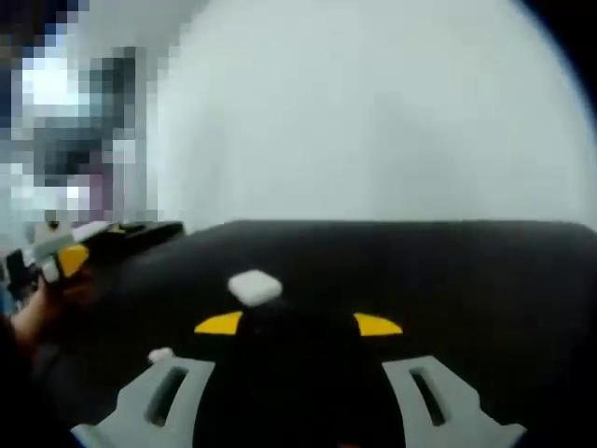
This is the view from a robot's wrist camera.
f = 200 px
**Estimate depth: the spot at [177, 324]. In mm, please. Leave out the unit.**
151

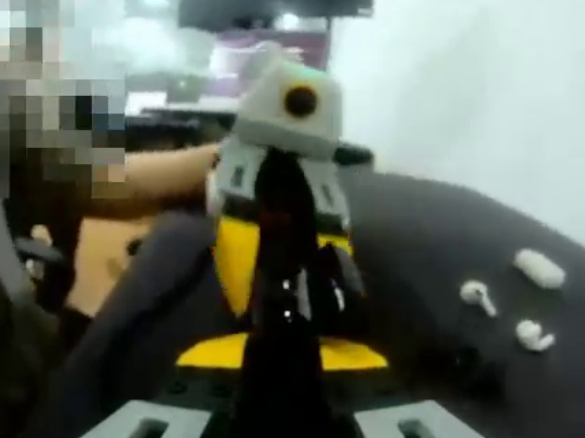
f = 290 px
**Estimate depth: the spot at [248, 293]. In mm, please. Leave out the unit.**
122

